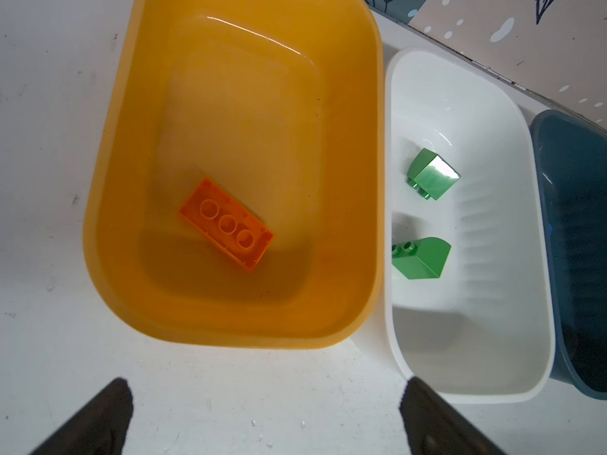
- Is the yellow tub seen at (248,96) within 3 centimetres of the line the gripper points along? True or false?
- False
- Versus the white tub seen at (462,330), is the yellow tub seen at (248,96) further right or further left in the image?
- Left
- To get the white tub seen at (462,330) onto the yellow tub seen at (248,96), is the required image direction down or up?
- Up
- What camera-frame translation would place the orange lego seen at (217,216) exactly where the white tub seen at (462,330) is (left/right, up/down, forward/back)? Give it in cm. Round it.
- Right: 22 centimetres / down: 10 centimetres / forward: 7 centimetres
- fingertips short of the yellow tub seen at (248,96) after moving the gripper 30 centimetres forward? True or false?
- False
